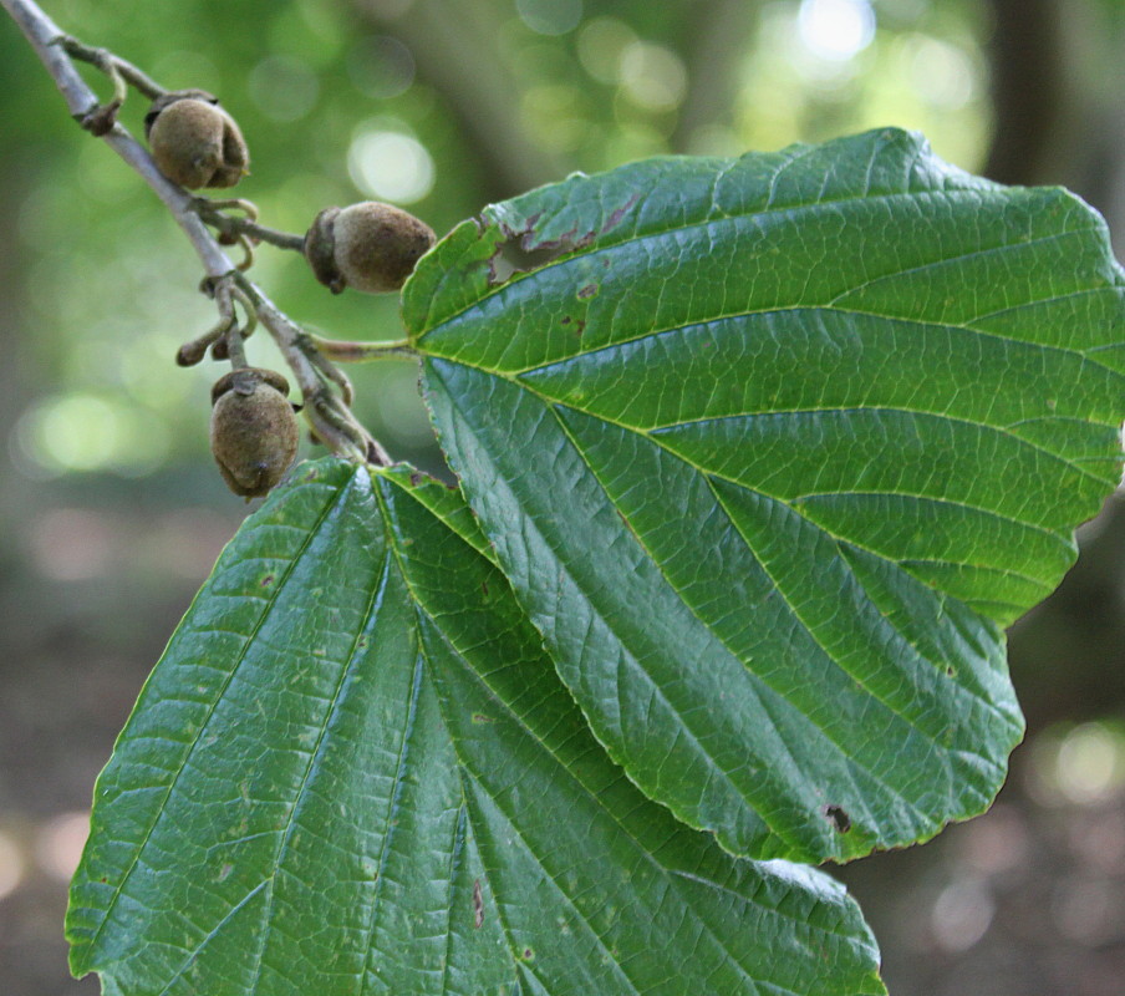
> depth from camera for the brown seed capsule at (x=366, y=247)
A) 2 centimetres
B) 9 centimetres
C) 5 centimetres
D) 17 centimetres
D) 17 centimetres
> To grasp the brown seed capsule at (x=366, y=247), what opening width is needed? Roughly is fine.
1 centimetre
